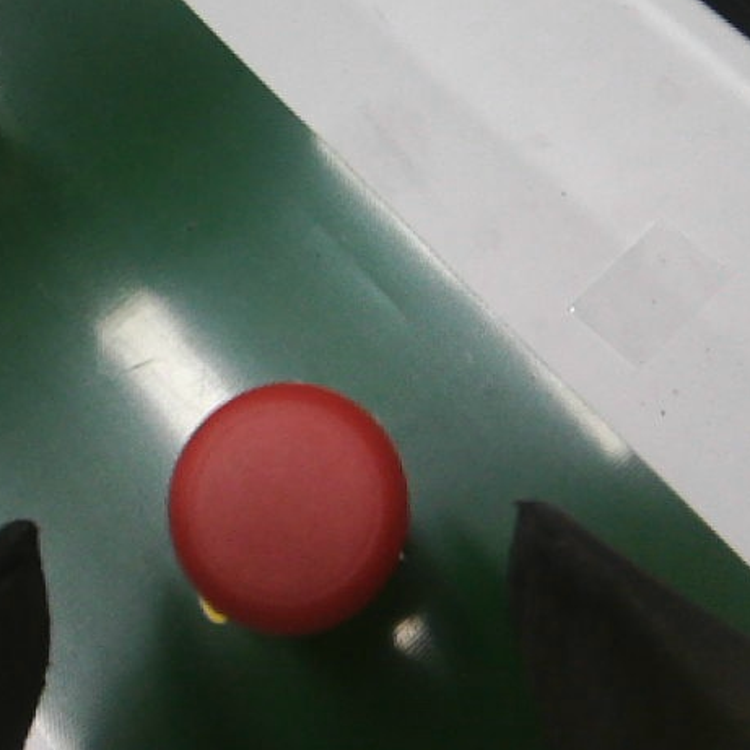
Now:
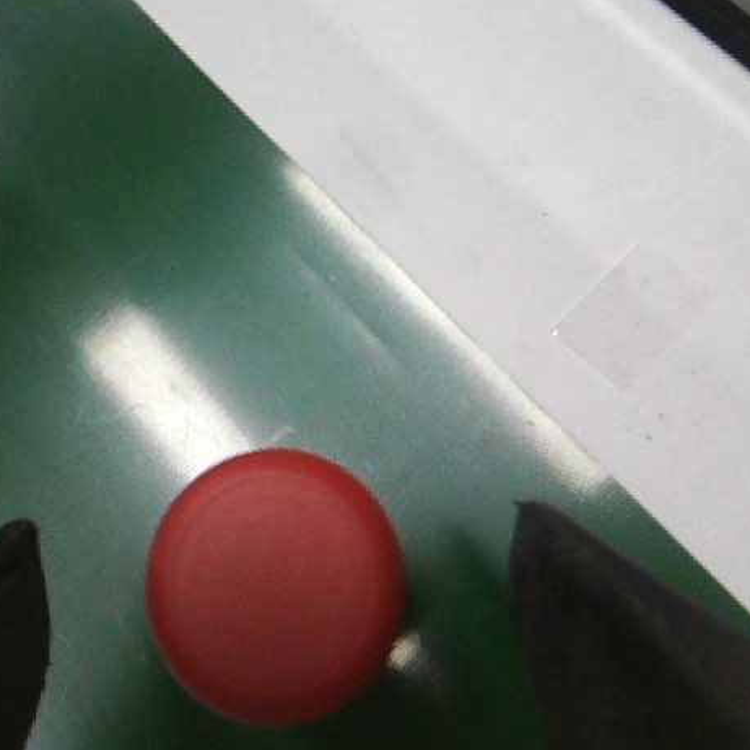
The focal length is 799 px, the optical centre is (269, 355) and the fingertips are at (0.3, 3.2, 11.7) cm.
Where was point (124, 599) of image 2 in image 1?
[141, 538]
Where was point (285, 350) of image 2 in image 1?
[298, 308]
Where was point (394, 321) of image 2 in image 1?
[407, 283]
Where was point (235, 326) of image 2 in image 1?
[249, 284]
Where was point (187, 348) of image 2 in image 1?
[203, 305]
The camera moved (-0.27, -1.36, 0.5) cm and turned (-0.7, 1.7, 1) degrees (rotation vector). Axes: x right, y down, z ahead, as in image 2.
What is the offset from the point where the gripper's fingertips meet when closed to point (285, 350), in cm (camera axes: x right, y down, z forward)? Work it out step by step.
Match in image 1: (298, 308)
Lens distortion: small
Corrected for the turn = (298, 308) rotated by (0.7, -1.7, -1) degrees = (273, 298)
Disparity in y = 298 − 350 = -52 px
Pixels from centre = 298 − 355 = -57 px
Depth = (focal length × move down − pixels from centre × move ahead) / disparity = (799 × (-1.36) − (-57) × 0.5) / (-52) = (-1086.64 − (-28.5)) / (-52) = -1058.14 / (-52) = 20.3 cm
Right of the camera = (x − centre x) × depth / focal length = (285 − 269) × 20.3 / 799 = 0.4 cm
Down from the camera = (y − centre y) × depth / focal length = (350 − 355) × 20.3 / 799 = -0.1 cm
From the fingertips = (right, down, depth) − fingertips = (0.4, -0.1, 20.3) − (0.3, 3.2, 11.7) = (0.1, -3.3, 8.6) cm
Is that point where the fingertips would close? no
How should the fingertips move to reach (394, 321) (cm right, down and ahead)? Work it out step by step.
Match in image 1: (407, 283)
Lens distortion: small
Corrected for the turn = (407, 283) rotated by (0.7, -1.7, -1) degrees = (381, 271)
Disparity in y = 271 − 321 = -50 px
Pixels from centre = 271 − 355 = -84 px
Depth = (focal length × move down − pixels from centre × move ahead) / disparity = (799 × (-1.36) − (-84) × 0.5) / (-50) = (-1086.64 − (-42)) / (-50) = -1044.64 / (-50) = 20.9 cm
Right of the camera = (x − centre x) × depth / focal length = (394 − 269) × 20.9 / 799 = 3.3 cm
Down from the camera = (y − centre y) × depth / focal length = (321 − 355) × 20.9 / 799 = -0.9 cm
From the fingertips = (right, down, depth) − fingertips = (3.3, -0.9, 20.9) − (0.3, 3.2, 11.7) = (3.0, -4.1, 9.2) cm
Is that point where the fingertips would close? no
